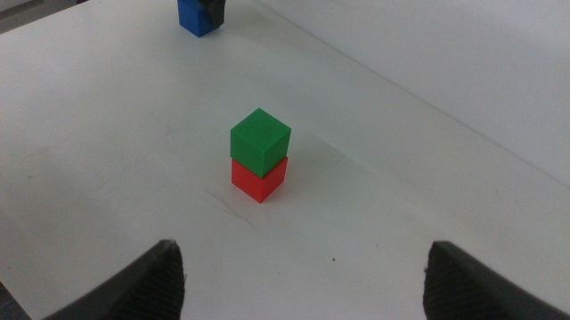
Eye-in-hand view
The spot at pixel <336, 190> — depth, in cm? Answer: 56.3
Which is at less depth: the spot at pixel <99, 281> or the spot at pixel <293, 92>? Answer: spot at pixel <99, 281>
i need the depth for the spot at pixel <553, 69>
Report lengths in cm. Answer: 54.0
